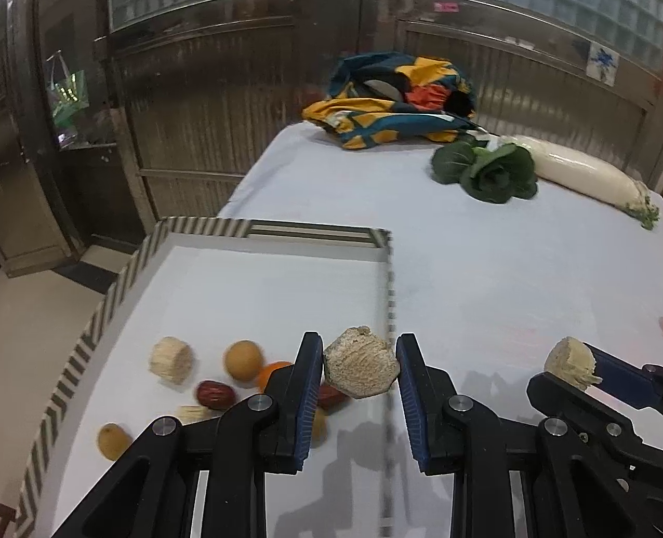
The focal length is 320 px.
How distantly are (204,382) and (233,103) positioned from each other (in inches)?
29.26

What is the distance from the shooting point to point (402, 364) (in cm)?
10.4

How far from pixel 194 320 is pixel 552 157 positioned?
54.1 cm

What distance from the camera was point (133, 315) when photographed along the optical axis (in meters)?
0.243

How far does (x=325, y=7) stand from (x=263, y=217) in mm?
509

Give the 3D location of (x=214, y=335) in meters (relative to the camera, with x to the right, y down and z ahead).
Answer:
(-0.091, 0.051, 0.234)

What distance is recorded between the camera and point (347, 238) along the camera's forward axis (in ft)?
0.923

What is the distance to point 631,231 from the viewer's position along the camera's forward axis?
0.347 metres

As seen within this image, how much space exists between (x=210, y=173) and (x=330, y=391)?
0.874 metres

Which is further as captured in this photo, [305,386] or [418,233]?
[418,233]

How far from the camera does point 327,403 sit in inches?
7.33

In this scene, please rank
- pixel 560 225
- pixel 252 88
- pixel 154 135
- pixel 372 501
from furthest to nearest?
pixel 154 135
pixel 252 88
pixel 560 225
pixel 372 501

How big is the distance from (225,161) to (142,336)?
2.408 ft

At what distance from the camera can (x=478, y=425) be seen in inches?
2.61

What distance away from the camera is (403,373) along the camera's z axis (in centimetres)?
10.2

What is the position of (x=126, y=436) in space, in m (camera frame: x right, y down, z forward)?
(-0.140, 0.111, 0.160)

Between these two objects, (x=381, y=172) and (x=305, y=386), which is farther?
(x=381, y=172)

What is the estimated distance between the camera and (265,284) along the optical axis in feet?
0.894

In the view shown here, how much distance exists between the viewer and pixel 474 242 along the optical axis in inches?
12.47

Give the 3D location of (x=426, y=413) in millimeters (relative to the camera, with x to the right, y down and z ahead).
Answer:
(24, 38, 75)

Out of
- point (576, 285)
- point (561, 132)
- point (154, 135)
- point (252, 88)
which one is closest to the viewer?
point (576, 285)

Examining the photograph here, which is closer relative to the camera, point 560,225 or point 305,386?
point 305,386

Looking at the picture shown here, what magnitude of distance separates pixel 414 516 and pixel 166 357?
183 millimetres
